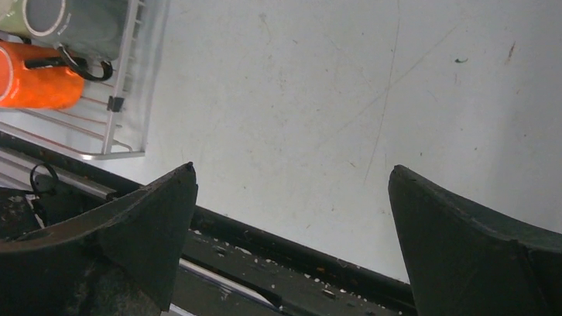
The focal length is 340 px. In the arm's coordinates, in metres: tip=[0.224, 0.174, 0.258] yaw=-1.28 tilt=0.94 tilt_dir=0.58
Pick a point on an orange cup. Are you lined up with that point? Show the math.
Orange cup: pixel (26, 79)
Spot straight below the gripper: (372, 146)
Gap right in the image ~ -0.401 m
Gap up in the image ~ 0.081 m
Image right, in the arm's axes = (cos(yaw), sin(yaw)) = (cos(-1.28), sin(-1.28)) = (0.287, -0.958)
Image up, in the arm's axes = (-sin(yaw), cos(yaw)) = (0.958, 0.287)
Move = gap right * image right + gap up * image up = -0.401 * (0.287, -0.958) + 0.081 * (0.958, 0.287) = (-0.037, 0.407) m
Goal = tip + move = (0.224, 0.174) + (-0.037, 0.407) = (0.187, 0.581) m
Length of the move = sqrt((-0.037)**2 + 0.407**2) = 0.409 m
Lined up (within 0.02 m)? 0.409 >= 0.02, so no
